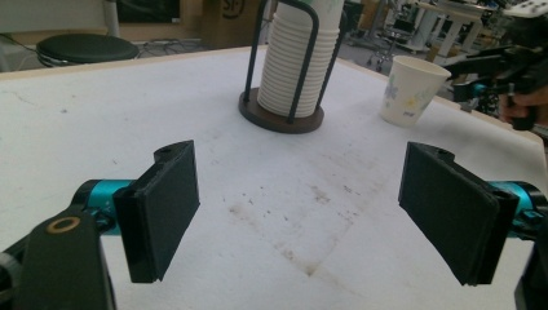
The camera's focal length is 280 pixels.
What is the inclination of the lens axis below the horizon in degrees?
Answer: approx. 33°
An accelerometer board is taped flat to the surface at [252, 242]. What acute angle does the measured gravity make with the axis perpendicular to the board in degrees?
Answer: approx. 0°
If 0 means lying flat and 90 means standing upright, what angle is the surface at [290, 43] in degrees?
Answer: approx. 90°
